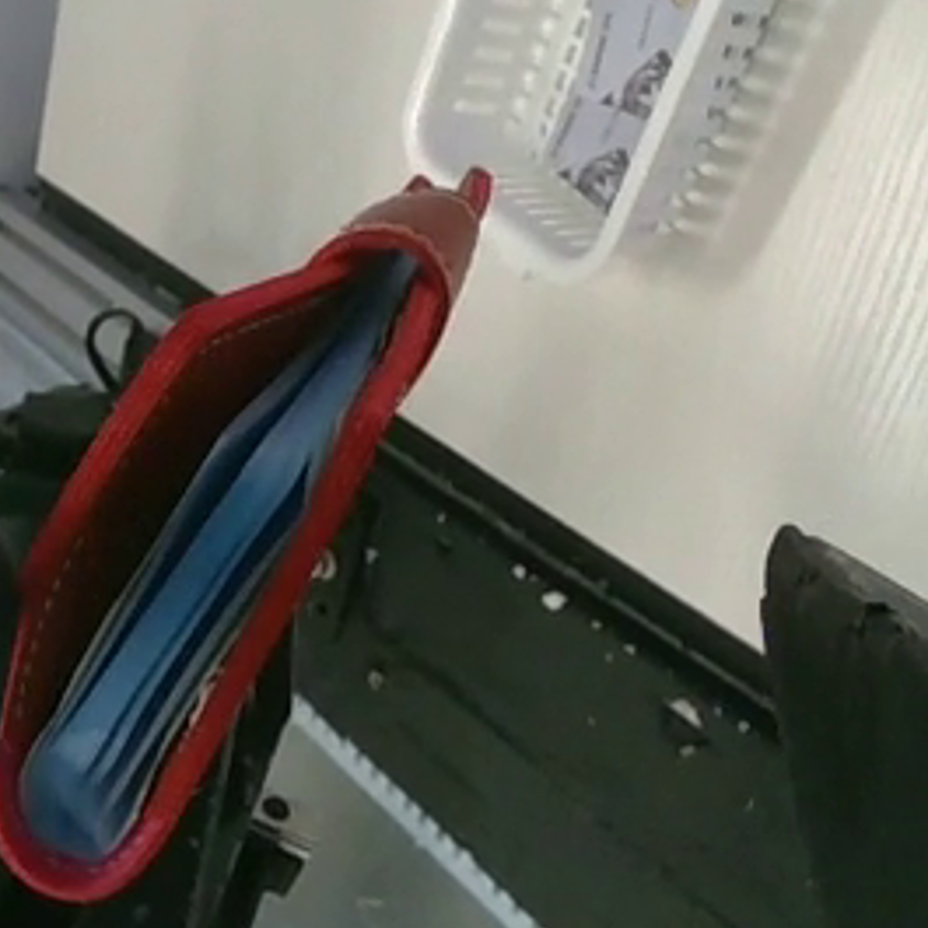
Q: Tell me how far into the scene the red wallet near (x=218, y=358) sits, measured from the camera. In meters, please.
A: 0.157
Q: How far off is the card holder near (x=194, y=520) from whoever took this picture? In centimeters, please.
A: 15.9
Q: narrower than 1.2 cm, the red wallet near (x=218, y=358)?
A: No
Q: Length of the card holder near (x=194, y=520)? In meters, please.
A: 0.085
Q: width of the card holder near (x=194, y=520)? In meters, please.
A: 0.029
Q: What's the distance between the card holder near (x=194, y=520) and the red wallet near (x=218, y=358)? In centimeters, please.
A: 1.9
